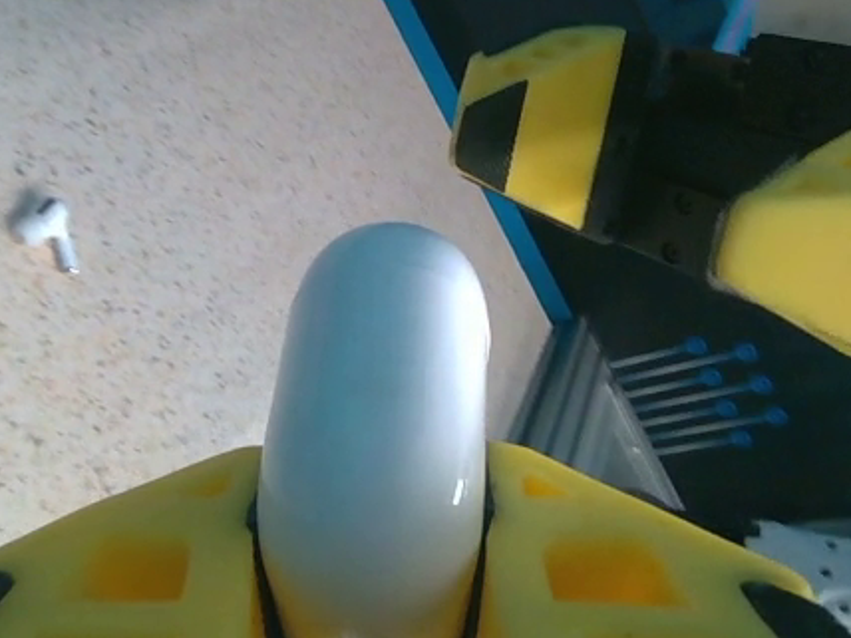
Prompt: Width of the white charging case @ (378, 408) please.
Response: about 1.9 cm

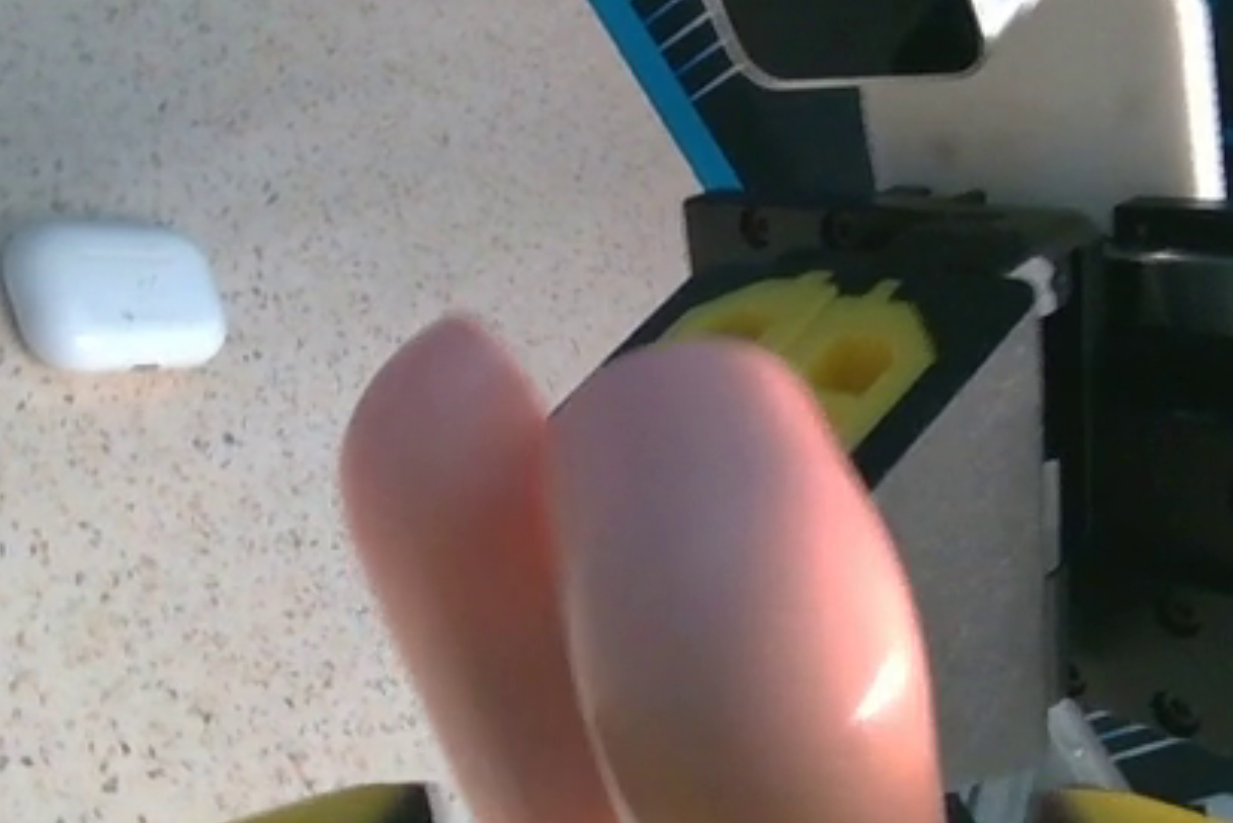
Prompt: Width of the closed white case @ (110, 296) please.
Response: about 5.8 cm

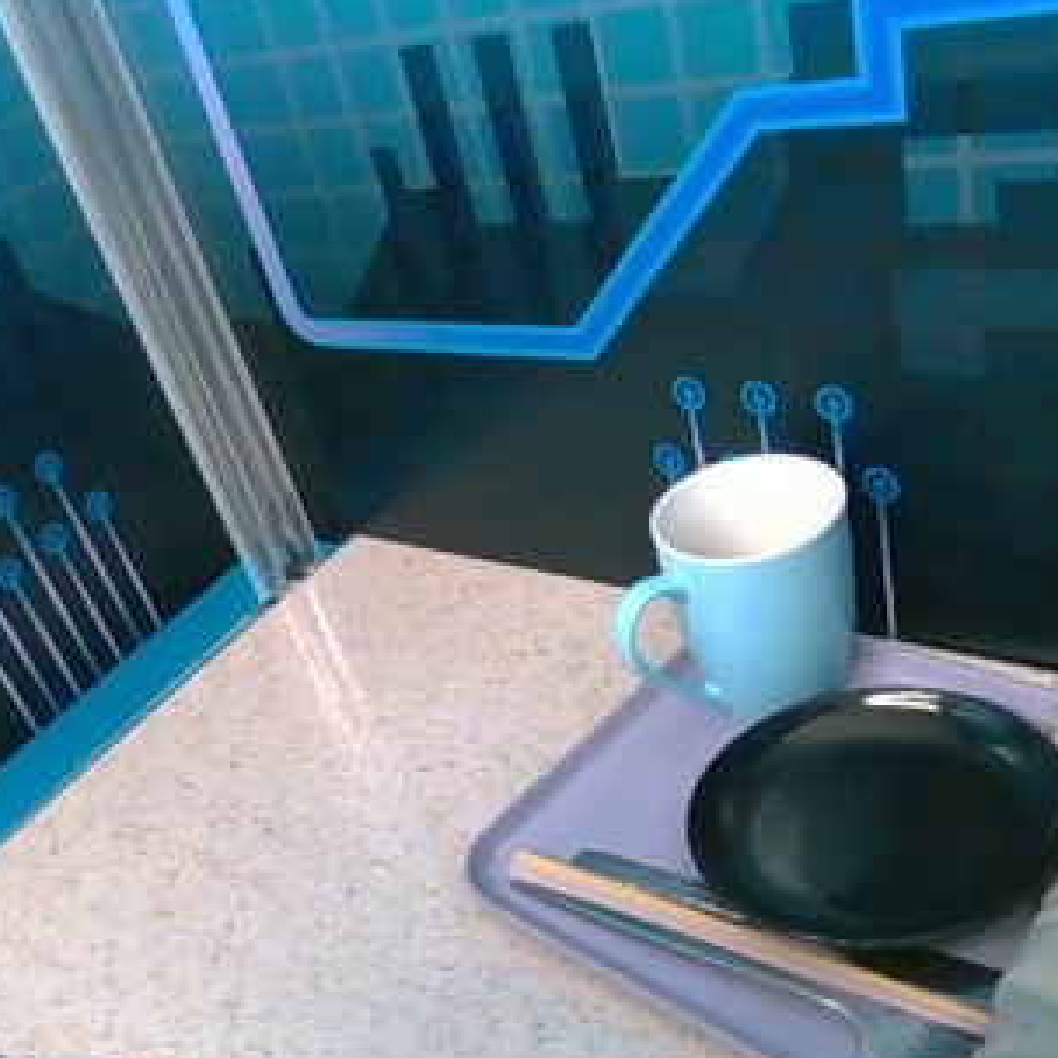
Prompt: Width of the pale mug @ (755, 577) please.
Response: about 9.5 cm

